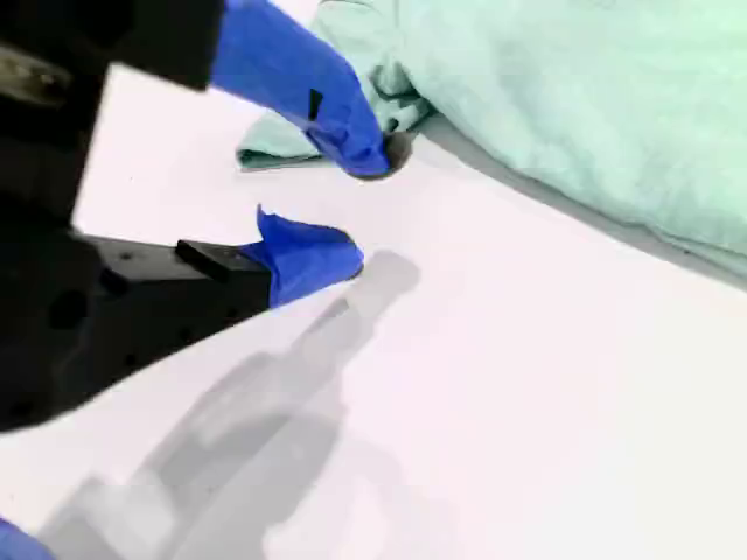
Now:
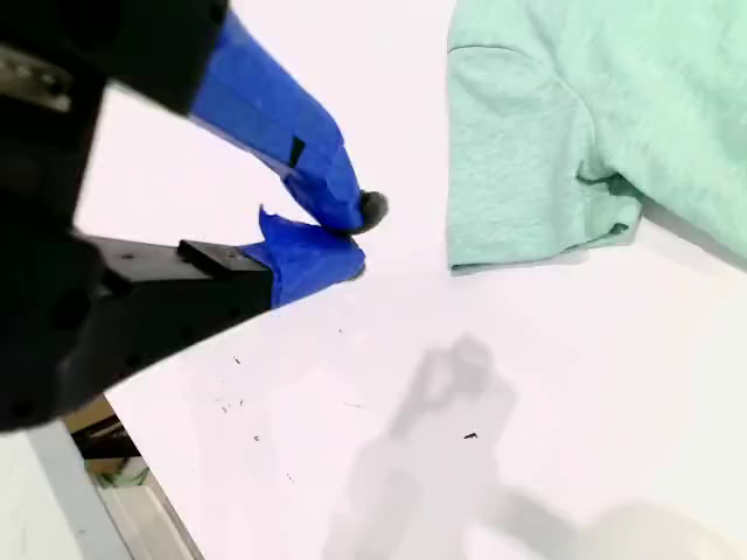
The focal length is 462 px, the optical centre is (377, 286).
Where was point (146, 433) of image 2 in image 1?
out of view
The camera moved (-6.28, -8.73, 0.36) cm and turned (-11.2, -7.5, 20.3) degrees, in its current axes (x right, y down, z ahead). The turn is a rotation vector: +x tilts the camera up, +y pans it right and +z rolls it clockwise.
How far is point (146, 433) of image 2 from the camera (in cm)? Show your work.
Match in image 1: out of view, so can't triangulate
Depth by eye ~ 28.5 cm
